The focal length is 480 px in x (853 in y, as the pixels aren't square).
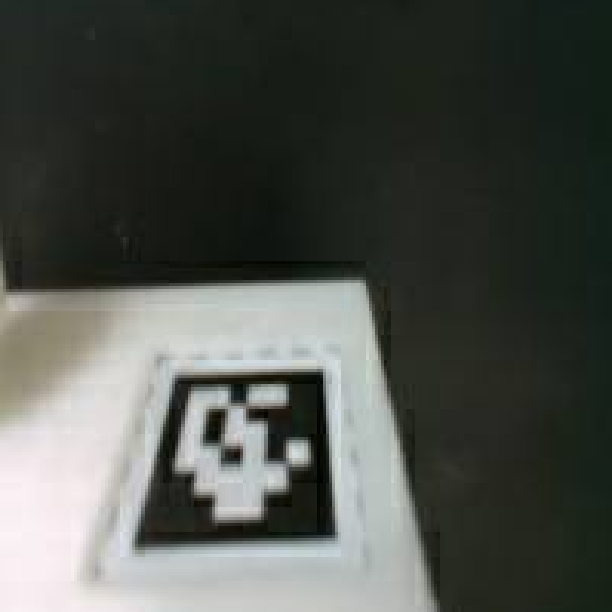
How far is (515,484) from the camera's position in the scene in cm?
15.1

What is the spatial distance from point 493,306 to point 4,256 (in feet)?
0.440

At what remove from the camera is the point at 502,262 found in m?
0.134

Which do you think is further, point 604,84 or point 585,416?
point 585,416

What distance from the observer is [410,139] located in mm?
125

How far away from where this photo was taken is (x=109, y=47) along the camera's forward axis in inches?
4.65

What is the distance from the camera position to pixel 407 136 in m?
0.125

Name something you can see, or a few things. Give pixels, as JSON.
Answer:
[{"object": "tag", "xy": [241, 450]}]

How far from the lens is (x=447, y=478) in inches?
5.91

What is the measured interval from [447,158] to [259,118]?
0.049 meters

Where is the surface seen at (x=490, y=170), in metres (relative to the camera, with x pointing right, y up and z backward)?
(0.048, 0.020, -0.128)

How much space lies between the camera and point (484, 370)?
141 mm

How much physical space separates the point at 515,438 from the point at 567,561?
0.034 m

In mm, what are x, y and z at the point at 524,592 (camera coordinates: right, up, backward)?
(71, -53, -161)

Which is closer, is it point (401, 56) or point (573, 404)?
point (401, 56)

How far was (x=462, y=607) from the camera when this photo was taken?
0.162 m
